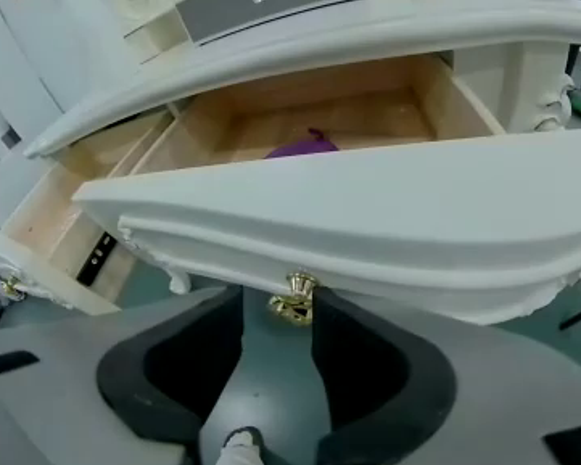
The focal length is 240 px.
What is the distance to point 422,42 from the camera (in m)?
0.129

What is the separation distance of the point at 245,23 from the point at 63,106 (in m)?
1.208

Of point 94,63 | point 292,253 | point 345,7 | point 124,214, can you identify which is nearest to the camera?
point 292,253

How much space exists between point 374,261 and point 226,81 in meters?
0.207

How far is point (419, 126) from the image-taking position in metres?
0.250

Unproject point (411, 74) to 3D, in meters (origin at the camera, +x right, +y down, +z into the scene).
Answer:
(0.171, -0.206, 0.268)

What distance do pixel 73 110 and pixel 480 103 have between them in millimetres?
779

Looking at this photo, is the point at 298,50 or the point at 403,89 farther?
the point at 403,89

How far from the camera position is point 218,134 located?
339mm

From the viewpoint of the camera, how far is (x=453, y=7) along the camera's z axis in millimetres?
111

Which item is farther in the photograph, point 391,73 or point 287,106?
point 287,106

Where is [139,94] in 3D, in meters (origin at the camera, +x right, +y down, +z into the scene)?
(-0.181, -0.156, 0.224)

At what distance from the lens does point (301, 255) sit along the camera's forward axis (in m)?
0.116

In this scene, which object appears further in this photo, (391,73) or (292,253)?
(391,73)

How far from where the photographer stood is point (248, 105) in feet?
1.181

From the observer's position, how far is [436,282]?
0.337ft

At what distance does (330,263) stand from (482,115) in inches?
5.85

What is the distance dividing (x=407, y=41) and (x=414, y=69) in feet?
0.533

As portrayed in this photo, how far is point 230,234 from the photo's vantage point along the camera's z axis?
0.122m

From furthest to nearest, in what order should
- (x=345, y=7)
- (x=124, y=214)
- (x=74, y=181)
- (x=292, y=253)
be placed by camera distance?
(x=74, y=181) > (x=345, y=7) > (x=124, y=214) > (x=292, y=253)

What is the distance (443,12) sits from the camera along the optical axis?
0.112m

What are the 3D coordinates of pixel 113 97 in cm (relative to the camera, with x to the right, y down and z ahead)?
(-23.9, -16.9, 24.2)

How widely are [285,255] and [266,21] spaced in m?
0.283
